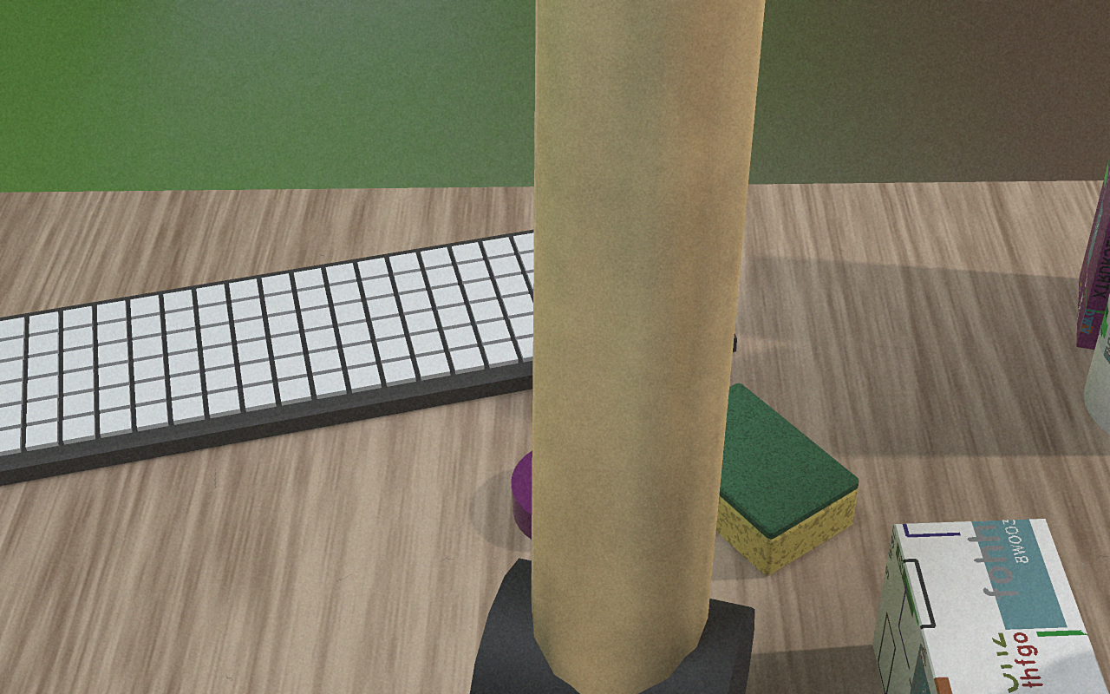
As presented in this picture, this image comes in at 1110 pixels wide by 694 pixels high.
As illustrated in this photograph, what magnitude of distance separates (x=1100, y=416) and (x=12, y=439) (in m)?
0.573

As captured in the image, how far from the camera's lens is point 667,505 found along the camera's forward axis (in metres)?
0.491

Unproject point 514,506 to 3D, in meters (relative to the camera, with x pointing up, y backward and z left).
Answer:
(-0.079, -0.762, 0.020)

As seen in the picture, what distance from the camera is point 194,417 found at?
811 millimetres

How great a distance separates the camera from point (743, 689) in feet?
1.954

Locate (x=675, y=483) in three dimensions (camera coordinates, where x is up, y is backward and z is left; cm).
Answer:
(-4.4, -48.7, -3.8)

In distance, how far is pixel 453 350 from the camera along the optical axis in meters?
0.849

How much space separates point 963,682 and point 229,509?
38.0cm

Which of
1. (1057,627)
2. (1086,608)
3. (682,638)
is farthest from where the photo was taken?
(1086,608)

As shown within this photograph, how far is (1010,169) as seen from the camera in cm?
217.7

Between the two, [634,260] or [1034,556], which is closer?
[634,260]

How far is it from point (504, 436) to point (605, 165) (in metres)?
0.407

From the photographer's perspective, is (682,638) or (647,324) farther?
(682,638)

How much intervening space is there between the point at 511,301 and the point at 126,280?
9.51 inches

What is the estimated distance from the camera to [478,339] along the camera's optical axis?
857mm

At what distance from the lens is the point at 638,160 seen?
422 millimetres

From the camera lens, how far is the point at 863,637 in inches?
27.95
